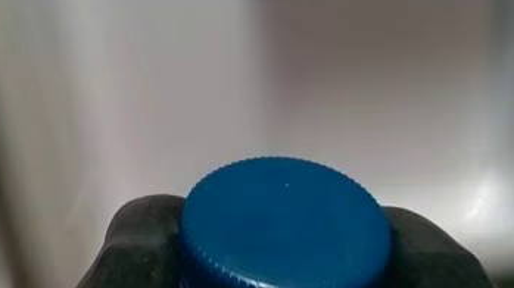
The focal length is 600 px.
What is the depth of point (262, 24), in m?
0.36
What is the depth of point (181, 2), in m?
0.36
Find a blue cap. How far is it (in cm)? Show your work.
Location: (283, 237)
Opposite edges: (180, 258), (388, 258)
Size in the image = 388 - 180 = 208 px
Real size ~ 2.6 cm
Distance from the camera = focal length * real size / size in the image = 600 * 2.6 / 208 = 7.5 cm
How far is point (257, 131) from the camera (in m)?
0.40
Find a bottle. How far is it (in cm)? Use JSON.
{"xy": [305, 212], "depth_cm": 7.9}
